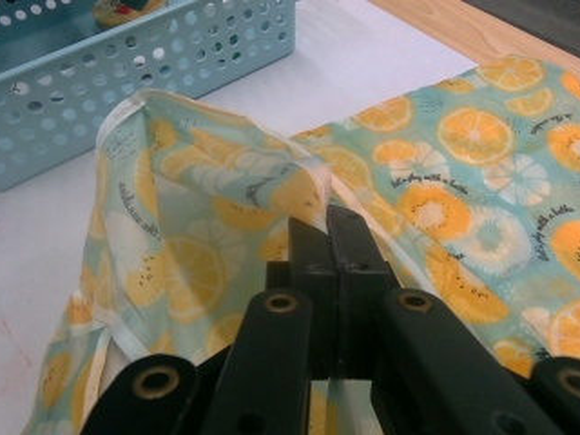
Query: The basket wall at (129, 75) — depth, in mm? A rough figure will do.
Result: 276
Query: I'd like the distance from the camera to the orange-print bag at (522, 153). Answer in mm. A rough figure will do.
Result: 272
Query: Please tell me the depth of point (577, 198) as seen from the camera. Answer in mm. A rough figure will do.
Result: 251
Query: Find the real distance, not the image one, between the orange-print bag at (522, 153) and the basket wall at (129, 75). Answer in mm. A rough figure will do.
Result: 280
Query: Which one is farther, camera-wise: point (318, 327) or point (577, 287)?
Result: point (577, 287)
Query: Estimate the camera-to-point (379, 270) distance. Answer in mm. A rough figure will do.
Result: 81
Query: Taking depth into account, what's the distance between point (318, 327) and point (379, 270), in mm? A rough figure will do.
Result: 17
